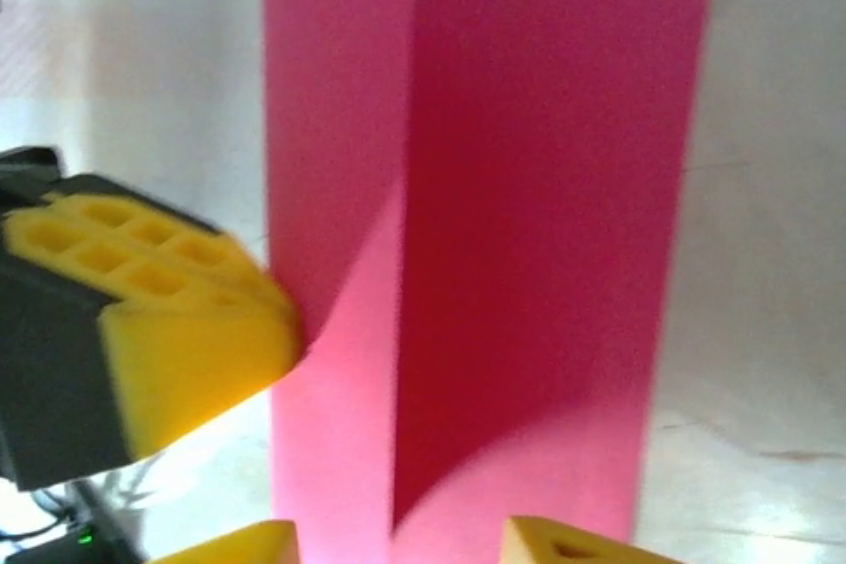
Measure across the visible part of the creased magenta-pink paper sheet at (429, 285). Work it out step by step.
True span ~ 8.1 cm
Opposite edges: (284, 285), (663, 287)
Apparent span = sqrt((663 - 284)**2 + (287 - 285)**2) = 379 px
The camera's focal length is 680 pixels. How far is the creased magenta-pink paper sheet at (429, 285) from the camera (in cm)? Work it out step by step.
Depth = focal length * true span / apparent span = 680 * 8.1 / 379 = 14.5 cm
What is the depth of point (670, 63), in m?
0.12
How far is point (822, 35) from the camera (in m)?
0.10
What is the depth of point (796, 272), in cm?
10.9
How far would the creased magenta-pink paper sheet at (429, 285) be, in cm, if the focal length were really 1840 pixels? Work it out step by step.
Depth = focal length * true span / apparent span = 1840 * 8.1 / 379 = 39.3 cm
